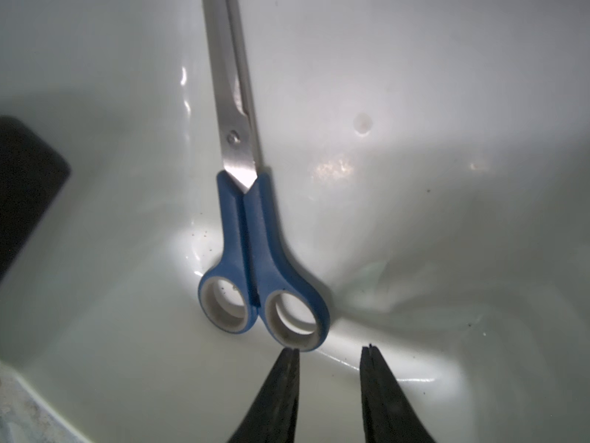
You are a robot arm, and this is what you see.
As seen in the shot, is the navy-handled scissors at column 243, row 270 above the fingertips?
yes

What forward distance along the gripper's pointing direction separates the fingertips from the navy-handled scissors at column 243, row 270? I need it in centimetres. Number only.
3.0

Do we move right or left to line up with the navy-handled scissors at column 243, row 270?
left

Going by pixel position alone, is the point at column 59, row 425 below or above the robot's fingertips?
below

